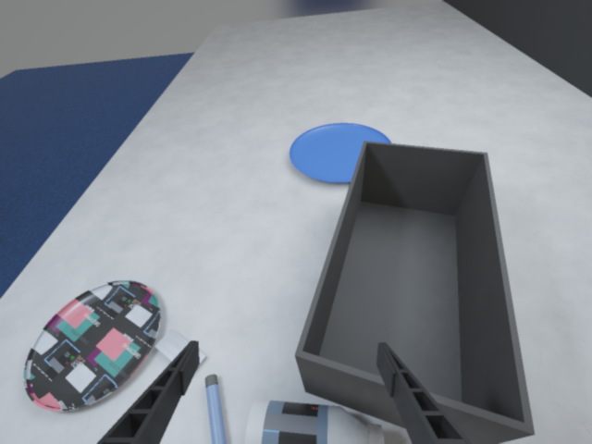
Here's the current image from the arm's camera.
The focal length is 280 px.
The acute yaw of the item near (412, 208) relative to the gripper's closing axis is 71 degrees.
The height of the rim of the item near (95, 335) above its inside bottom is 0.4 in.
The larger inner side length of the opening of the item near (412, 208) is 12.2 in.
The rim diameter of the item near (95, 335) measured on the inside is 6.4 in.
